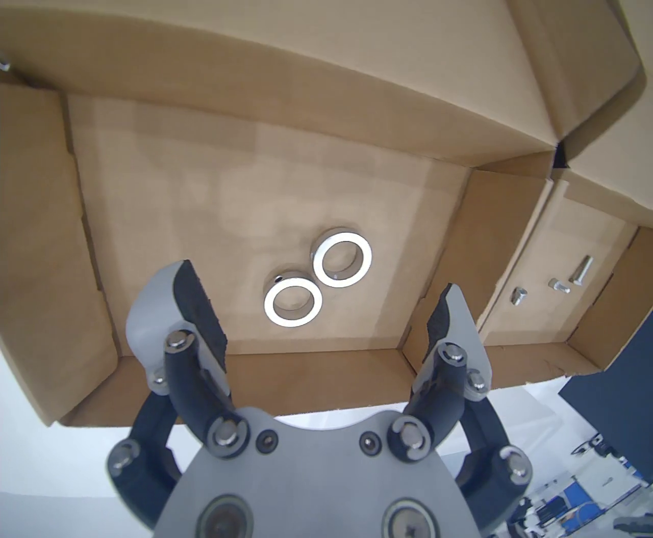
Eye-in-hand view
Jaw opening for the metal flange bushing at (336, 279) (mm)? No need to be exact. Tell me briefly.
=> My estimate is 51 mm.
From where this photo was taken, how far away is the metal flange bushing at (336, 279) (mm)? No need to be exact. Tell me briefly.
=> I'd say 209 mm.
